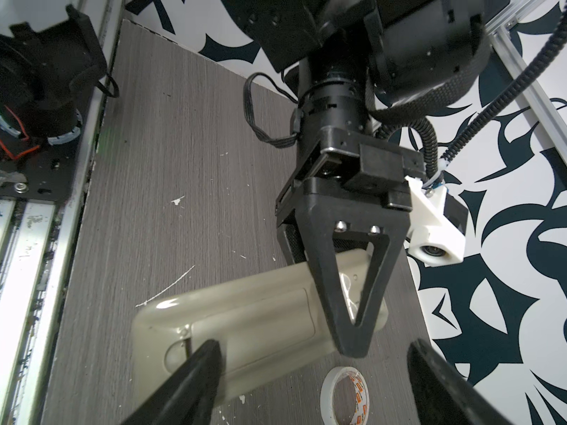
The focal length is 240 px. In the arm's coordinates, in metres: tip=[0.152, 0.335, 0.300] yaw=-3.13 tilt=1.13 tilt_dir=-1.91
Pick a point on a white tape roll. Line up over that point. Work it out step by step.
White tape roll: at (343, 394)
Going straight down, the gripper lands at: (277, 355)
Offset right in the picture ~ 0.279 m
Offset up in the picture ~ -0.039 m
Picture right, in the arm's axes = (cos(yaw), sin(yaw)) = (cos(-3.13), sin(-3.13)) = (-1.000, -0.012)
Picture up, in the arm's axes = (-sin(yaw), cos(yaw)) = (0.012, -1.000)
Move = offset right * picture right + offset up * picture up = 0.279 * (-1.000, -0.012) + (-0.039) * (0.012, -1.000) = (-0.279, 0.036) m
New position = tip + move = (0.152, 0.335) + (-0.279, 0.036) = (-0.127, 0.371) m
Length of the move = sqrt((-0.279)**2 + 0.036**2) = 0.281 m
Lined up before the move (within 0.02 m)? 0.281 >= 0.02, so no
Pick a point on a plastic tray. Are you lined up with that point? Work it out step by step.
Plastic tray: at (249, 316)
Going straight down, the gripper lands at: (277, 355)
Offset right in the picture ~ -0.017 m
Offset up in the picture ~ 0.015 m
Picture right, in the arm's axes = (cos(yaw), sin(yaw)) = (cos(-3.13), sin(-3.13)) = (-1.000, -0.012)
Picture up, in the arm's axes = (-sin(yaw), cos(yaw)) = (0.012, -1.000)
Move = offset right * picture right + offset up * picture up = -0.017 * (-1.000, -0.012) + 0.015 * (0.012, -1.000) = (0.017, -0.015) m
New position = tip + move = (0.152, 0.335) + (0.017, -0.015) = (0.169, 0.320) m
Length of the move = sqrt(0.017**2 + (-0.015)**2) = 0.023 m
Lined up (within 0.02 m)? 0.023 >= 0.02, so no
